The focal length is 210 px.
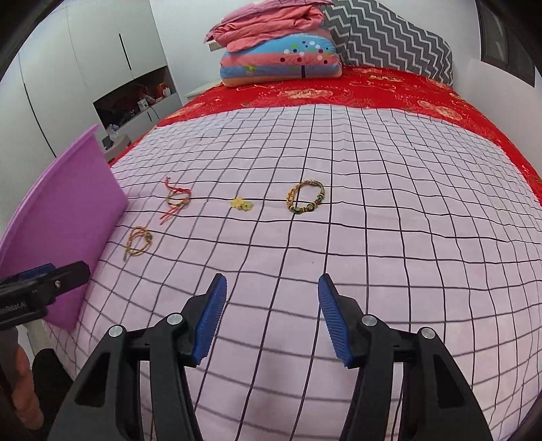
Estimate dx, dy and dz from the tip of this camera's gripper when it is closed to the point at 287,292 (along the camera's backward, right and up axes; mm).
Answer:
(-76, 14, -26)

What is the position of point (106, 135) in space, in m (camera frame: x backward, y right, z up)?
(-1.186, -1.391, 0.803)

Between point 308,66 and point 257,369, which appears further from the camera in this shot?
point 308,66

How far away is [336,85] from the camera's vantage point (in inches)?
29.05

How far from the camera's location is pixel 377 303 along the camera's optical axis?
17.8cm

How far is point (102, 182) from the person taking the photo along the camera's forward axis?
281 mm

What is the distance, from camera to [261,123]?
1.603 ft

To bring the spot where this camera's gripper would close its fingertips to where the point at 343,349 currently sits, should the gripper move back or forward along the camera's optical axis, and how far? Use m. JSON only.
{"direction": "back", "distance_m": 0.062}

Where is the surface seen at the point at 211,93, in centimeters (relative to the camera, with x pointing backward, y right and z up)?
(-100.9, -36.7, 82.5)

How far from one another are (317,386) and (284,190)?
0.254 metres

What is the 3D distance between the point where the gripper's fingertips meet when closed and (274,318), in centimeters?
7.6

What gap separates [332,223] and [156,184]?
1.144 ft

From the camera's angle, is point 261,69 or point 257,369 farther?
point 261,69

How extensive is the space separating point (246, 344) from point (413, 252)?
0.209m

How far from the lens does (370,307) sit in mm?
177

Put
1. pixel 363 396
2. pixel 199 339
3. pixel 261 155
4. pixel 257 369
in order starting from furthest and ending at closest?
pixel 261 155 → pixel 257 369 → pixel 199 339 → pixel 363 396

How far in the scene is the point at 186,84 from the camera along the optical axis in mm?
1744

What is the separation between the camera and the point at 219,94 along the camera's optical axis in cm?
92.1

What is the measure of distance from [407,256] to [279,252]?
5.96 inches

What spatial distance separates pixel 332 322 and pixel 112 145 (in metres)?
1.635

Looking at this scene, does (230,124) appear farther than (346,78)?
No

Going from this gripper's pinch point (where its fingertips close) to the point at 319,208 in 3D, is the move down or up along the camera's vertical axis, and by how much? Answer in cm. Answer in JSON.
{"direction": "up", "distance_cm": 6.7}

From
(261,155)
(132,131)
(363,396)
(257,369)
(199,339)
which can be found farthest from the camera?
(132,131)

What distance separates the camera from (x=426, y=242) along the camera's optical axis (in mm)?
207

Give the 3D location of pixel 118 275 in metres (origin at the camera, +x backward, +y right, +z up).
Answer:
(-0.246, -0.232, -0.067)

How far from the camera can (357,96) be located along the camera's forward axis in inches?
23.91

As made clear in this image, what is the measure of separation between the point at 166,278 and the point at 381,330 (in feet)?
0.811
